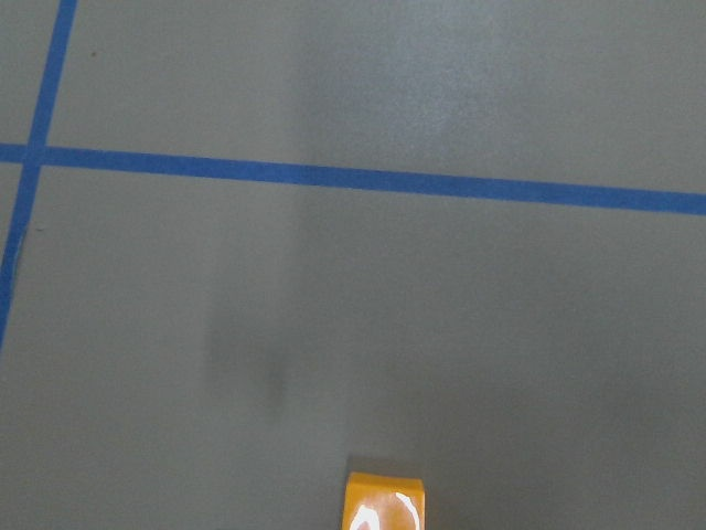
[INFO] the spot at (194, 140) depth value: 26 centimetres
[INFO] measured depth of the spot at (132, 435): 23 centimetres
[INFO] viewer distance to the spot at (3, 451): 24 centimetres
